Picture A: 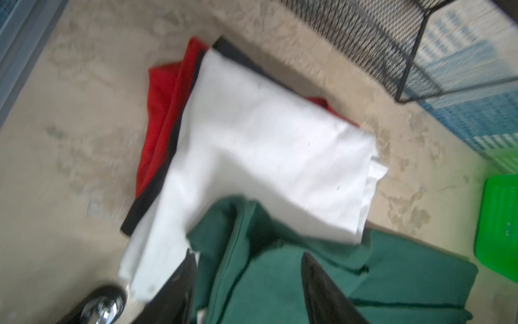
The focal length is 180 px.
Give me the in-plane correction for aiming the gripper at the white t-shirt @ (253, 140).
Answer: 5 mm to the right, then 25 mm up
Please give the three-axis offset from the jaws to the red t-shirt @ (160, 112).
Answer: 89 mm to the left, then 44 mm up, then 123 mm forward
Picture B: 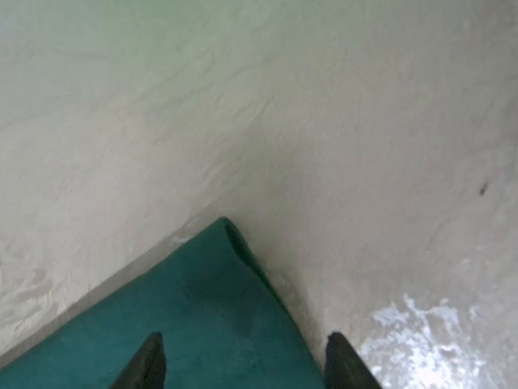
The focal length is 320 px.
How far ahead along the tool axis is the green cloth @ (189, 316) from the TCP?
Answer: about 28 mm
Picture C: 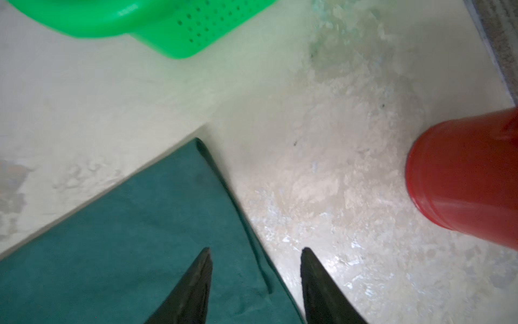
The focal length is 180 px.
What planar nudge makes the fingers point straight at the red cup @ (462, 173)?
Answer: 132 mm to the right, then 29 mm up
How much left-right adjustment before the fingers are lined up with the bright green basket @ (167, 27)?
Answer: 56 mm to the left
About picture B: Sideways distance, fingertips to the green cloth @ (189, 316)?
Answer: 20 mm to the left
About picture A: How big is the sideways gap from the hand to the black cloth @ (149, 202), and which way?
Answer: 84 mm to the left
